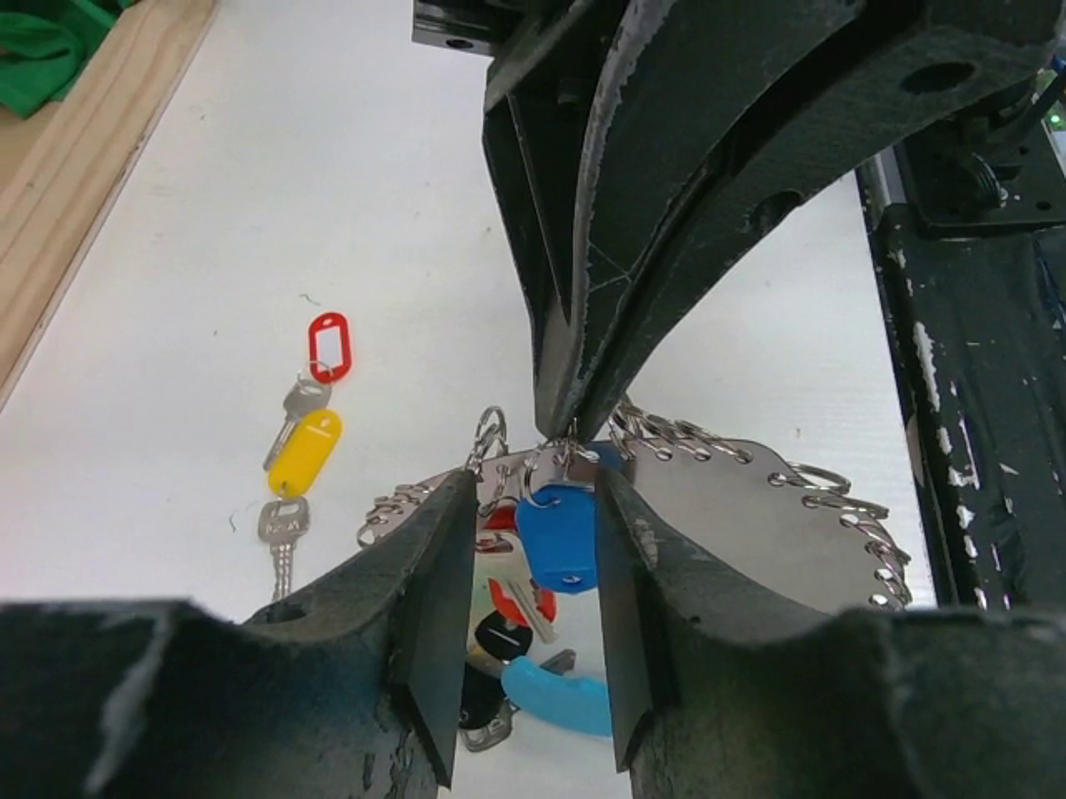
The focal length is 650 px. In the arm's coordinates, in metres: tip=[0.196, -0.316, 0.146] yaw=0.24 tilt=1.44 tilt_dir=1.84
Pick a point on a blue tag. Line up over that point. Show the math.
Blue tag: pixel (557, 533)
Going straight down, the gripper lands at: (546, 506)
Error right in the image ≈ 0.001 m
Error up in the image ≈ -0.003 m
Image right, in the arm's axes = (cos(yaw), sin(yaw)) = (cos(0.24), sin(0.24)) = (0.971, 0.238)
Image up, in the arm's axes = (-sin(yaw), cos(yaw)) = (-0.238, 0.971)
Move = error right × image right + error up × image up = 0.001 × (0.971, 0.238) + (-0.003) × (-0.238, 0.971) = (0.002, -0.003) m
New position = tip + move = (0.196, -0.316) + (0.002, -0.003) = (0.198, -0.319) m
Length of the move = √(0.002² + (-0.003)²) = 0.004 m
Lined up already (within 0.02 m)? 0.004 < 0.02, so yes
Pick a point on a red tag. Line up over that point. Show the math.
Red tag: pixel (327, 333)
Going straight down, the gripper lands at: (546, 506)
Error right in the image ≈ -0.145 m
Error up in the image ≈ 0.159 m
Image right, in the arm's axes = (cos(yaw), sin(yaw)) = (cos(0.24), sin(0.24)) = (0.971, 0.238)
Image up, in the arm's axes = (-sin(yaw), cos(yaw)) = (-0.238, 0.971)
Move = error right × image right + error up × image up = -0.145 × (0.971, 0.238) + 0.159 × (-0.238, 0.971) = (-0.179, 0.120) m
New position = tip + move = (0.196, -0.316) + (-0.179, 0.120) = (0.017, -0.196) m
Length of the move = √((-0.179)² + 0.120²) = 0.216 m
Lined up already (within 0.02 m)? 0.216 ≥ 0.02, so no
